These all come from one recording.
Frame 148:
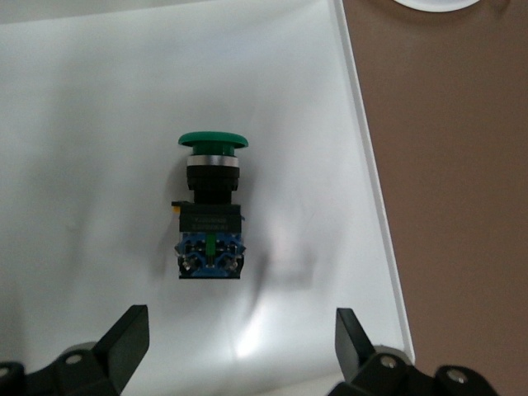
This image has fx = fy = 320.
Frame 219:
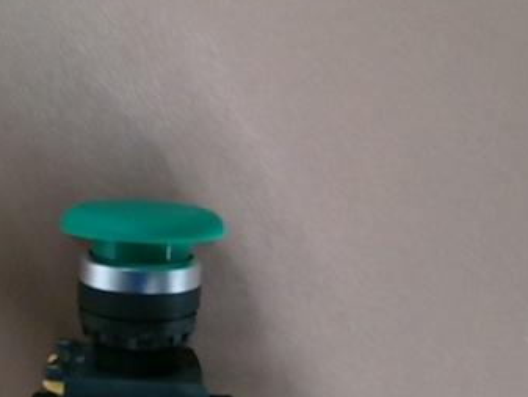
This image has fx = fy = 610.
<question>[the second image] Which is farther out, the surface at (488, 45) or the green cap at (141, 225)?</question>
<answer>The surface at (488, 45).</answer>
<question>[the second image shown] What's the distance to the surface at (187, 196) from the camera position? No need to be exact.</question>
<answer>160 mm.</answer>
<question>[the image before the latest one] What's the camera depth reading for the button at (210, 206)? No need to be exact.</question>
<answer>170 mm.</answer>
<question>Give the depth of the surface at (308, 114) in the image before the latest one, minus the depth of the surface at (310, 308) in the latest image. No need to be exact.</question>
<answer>41 mm.</answer>
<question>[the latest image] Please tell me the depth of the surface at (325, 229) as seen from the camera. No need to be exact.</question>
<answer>169 mm.</answer>
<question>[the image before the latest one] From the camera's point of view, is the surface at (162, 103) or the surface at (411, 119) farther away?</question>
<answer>The surface at (411, 119).</answer>
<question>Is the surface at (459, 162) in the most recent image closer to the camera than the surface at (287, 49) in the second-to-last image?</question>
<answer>Yes.</answer>
